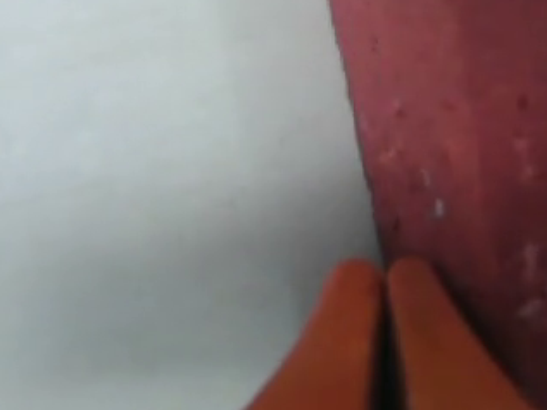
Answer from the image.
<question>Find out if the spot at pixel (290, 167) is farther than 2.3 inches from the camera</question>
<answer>yep</answer>
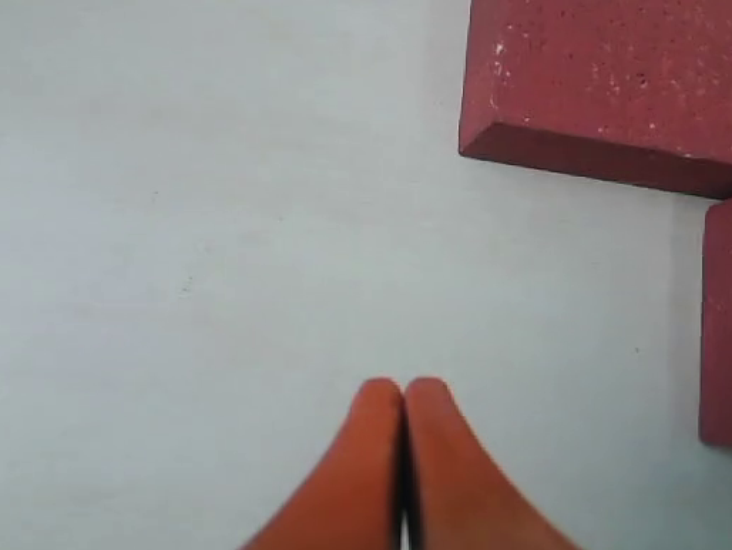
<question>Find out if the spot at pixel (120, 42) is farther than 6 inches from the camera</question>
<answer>yep</answer>
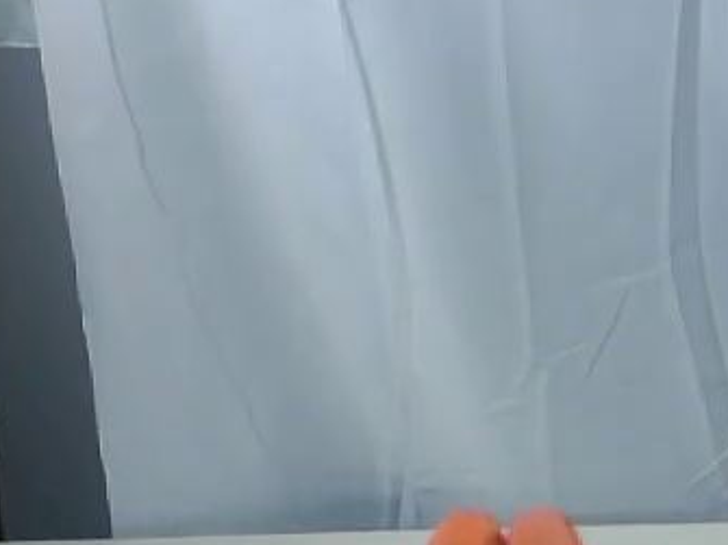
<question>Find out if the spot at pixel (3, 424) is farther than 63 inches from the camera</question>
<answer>nope</answer>
